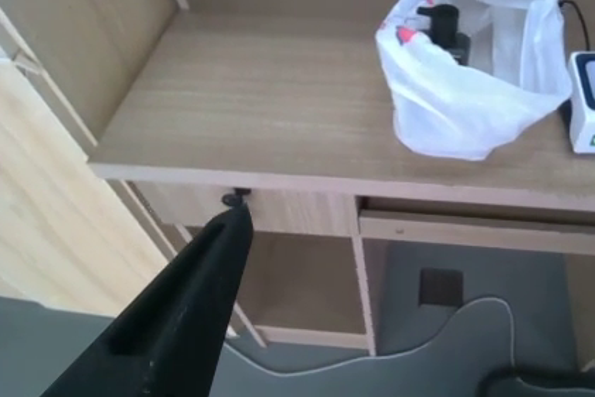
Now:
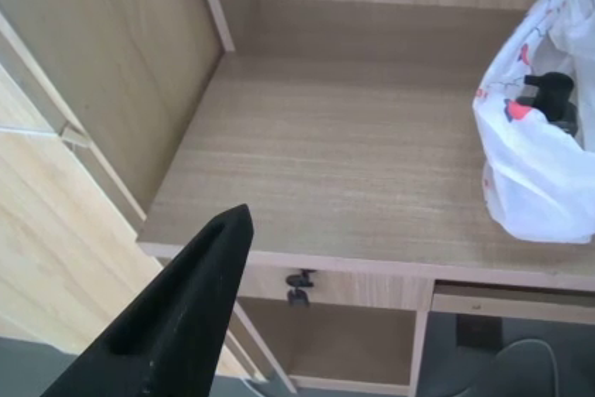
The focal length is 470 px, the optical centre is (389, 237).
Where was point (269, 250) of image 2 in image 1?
[204, 168]
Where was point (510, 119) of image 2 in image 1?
[402, 42]
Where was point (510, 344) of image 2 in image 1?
[470, 301]
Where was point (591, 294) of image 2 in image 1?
[499, 215]
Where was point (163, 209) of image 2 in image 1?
[113, 138]
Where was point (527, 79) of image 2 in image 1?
[419, 10]
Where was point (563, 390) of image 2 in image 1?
[518, 343]
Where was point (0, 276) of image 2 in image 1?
out of view
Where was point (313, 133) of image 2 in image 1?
[252, 75]
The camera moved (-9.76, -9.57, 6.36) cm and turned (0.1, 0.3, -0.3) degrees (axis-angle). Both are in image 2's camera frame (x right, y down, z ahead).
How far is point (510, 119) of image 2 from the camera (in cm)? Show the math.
In image 1: (402, 42)
Lens distortion: small
Corrected for the turn = (402, 42) rotated by (-0.1, -0.3, 0.3) degrees = (401, 43)
Parallax in x = 401 - 510 = -109 px
Pixels from centre = 401 - 389 = 12 px
Depth = (focal length * move right - pixels from centre * move ahead) / parallax = (470 * (-9.76) - 12 * 6.36) / (-109) = (-4587.2 - 76.32) / (-109) = -4663.52 / (-109) = 42.8 cm
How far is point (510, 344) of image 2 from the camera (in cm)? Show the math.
In image 1: (470, 301)
Lens distortion: small
Corrected for the turn = (470, 301) rotated by (-0.1, -0.3, 0.3) degrees = (467, 302)
Parallax in x = 467 - 510 = -43 px
Pixels from centre = 467 - 389 = 78 px
Depth = (focal length * move right - pixels from centre * move ahead) / parallax = (470 * (-9.76) - 78 * 6.36) / (-43) = (-4587.2 - 496.08) / (-43) = -5083.28 / (-43) = 118.2 cm
